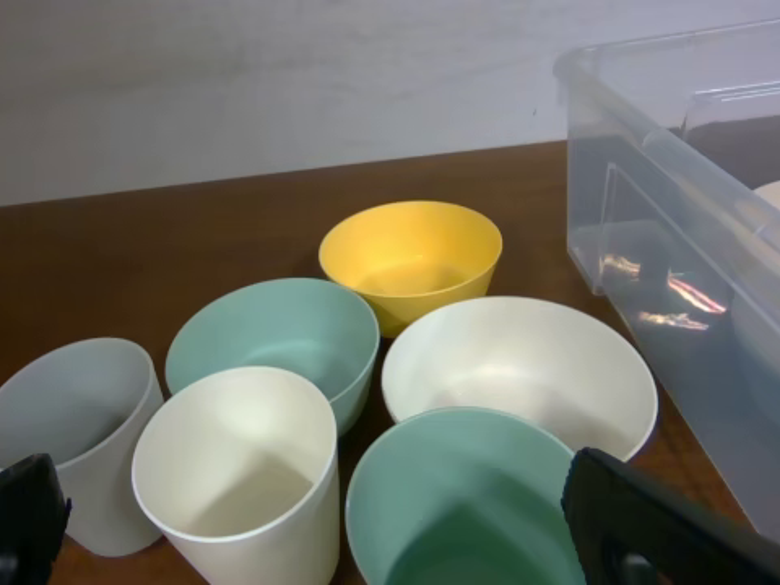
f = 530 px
### Looking at the wrist feed, should the fingers be moved up or down to point at the container at pixel (x=702, y=108)?
Up

### Determine how far the end effector tips are from the teal cup at pixel (x=291, y=324). [cm] No need to be exact.
25 centimeters

### Is the white bowl at pixel (x=511, y=355) less than 60 centimeters away from the gripper tips or not?
Yep

### Could you tell me how far to the left or right the container at pixel (x=702, y=108) is from the fingers, in cm? No need to be exact.
26 centimeters to the right

